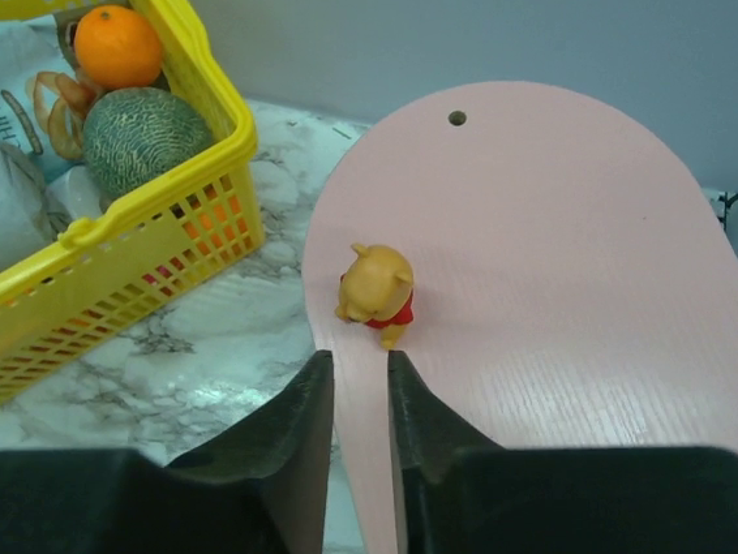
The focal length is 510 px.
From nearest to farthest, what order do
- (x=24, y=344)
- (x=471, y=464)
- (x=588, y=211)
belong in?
(x=471, y=464)
(x=588, y=211)
(x=24, y=344)

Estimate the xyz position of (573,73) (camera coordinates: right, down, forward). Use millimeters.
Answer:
(209, -208, 523)

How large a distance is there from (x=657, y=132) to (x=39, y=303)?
0.635 meters

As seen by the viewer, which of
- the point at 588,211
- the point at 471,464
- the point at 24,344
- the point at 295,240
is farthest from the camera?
the point at 295,240

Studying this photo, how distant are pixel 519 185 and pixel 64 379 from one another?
1.811ft

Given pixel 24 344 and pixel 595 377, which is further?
pixel 24 344

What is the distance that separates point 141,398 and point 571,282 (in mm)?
500

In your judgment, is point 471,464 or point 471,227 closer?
point 471,464

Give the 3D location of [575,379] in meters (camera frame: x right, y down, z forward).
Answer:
(0.082, 0.041, 0.199)

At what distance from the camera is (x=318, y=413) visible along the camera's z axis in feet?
0.351

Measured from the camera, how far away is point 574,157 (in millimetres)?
232

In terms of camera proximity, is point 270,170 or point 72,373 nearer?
point 72,373

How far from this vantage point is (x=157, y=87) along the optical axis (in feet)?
1.775

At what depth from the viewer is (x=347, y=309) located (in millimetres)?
176

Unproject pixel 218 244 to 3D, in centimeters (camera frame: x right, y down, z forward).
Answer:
(-15.4, -3.3, 52.7)

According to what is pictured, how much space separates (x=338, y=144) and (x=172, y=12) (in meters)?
0.269

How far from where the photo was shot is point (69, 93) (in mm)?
498

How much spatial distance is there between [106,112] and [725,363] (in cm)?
49.6

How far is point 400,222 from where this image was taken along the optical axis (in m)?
0.226

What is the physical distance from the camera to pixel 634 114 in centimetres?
54.8

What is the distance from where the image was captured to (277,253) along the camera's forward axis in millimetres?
611

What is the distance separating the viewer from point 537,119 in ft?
0.785

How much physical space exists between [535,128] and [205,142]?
360 millimetres
